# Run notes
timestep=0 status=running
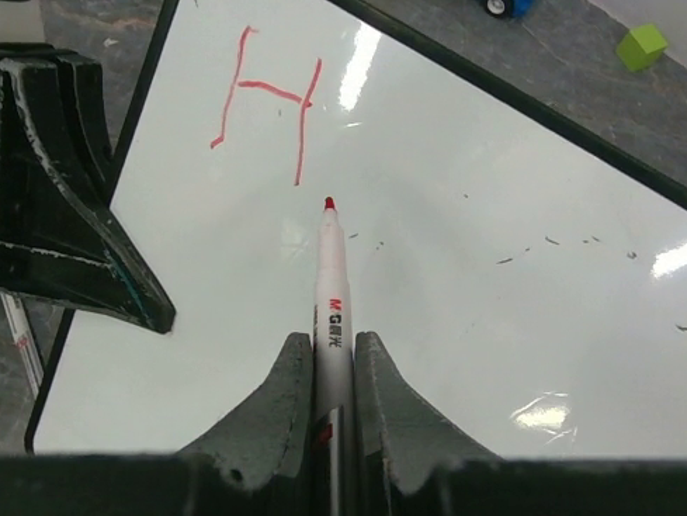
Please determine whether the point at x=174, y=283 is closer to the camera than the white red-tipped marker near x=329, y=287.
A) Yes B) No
B
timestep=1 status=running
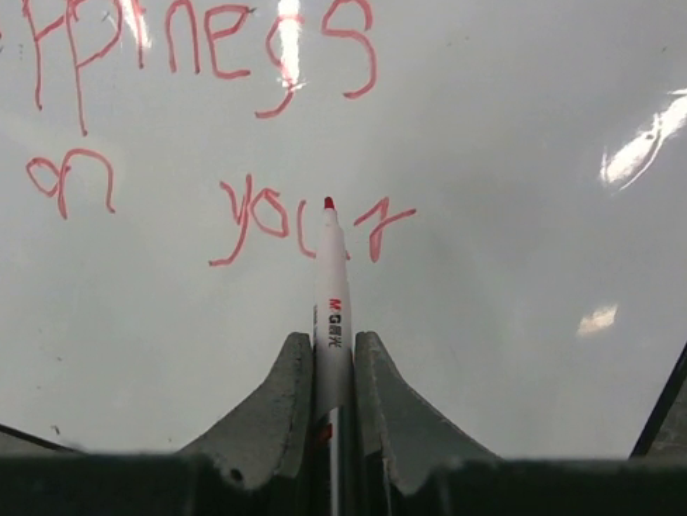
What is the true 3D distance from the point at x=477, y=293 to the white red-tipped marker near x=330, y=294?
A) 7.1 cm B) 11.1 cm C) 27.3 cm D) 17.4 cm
B
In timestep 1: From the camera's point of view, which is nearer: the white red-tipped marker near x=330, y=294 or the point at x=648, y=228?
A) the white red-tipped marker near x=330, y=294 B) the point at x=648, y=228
A
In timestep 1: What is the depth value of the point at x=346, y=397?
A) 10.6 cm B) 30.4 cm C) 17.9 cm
A
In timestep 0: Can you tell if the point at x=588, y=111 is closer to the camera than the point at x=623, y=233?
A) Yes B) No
B
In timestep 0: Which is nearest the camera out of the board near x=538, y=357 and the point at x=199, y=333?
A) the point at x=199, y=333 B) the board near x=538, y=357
B
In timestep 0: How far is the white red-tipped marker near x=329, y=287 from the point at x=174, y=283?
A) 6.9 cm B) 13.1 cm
B
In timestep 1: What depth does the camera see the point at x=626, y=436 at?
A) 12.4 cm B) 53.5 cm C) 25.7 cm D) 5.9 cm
C
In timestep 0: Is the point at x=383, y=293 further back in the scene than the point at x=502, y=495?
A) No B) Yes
B
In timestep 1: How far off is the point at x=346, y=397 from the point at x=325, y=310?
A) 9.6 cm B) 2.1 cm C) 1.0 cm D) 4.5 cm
D
